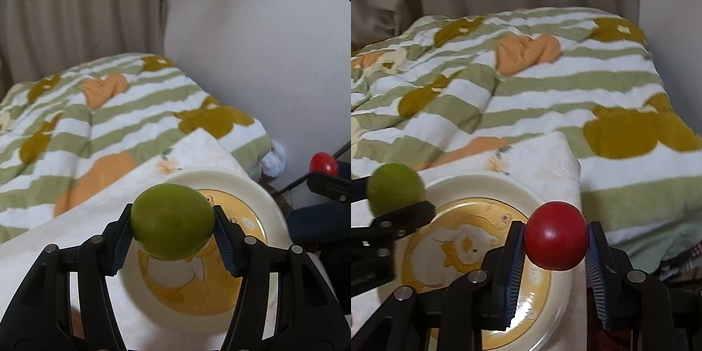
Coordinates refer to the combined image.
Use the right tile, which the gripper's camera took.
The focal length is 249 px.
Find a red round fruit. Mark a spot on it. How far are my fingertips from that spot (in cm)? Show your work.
Where the fingertips would meet: pixel (556, 236), depth ≈ 12.9 cm
Red round fruit: pixel (556, 235), depth ≈ 10.6 cm
Ahead = object depth − fingertip depth = 10.6 − 12.9 = -2.3 cm
Right of the fingertips ≈ 0.0 cm
Down from the fingertips ≈ -0.7 cm
Straight-line distance = √(ahead² + right² + down²) = √((-2.3)² + 0.0² + (-0.7)²) = 2.4 cm
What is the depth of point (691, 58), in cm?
67.5
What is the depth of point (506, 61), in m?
0.688
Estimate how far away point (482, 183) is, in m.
0.254
